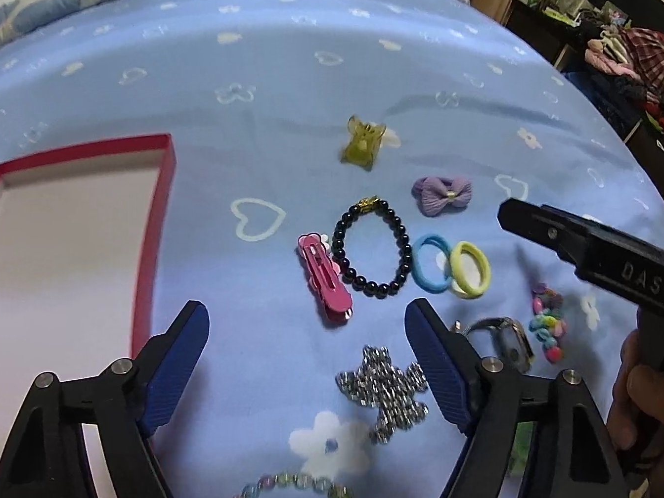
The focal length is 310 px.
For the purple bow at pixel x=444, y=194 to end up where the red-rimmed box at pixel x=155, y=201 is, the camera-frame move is 0.201 metres to the left, 0.009 metres down and 0.043 metres back.
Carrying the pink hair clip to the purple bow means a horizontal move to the right in the frame.
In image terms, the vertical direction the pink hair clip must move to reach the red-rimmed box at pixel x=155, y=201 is up.
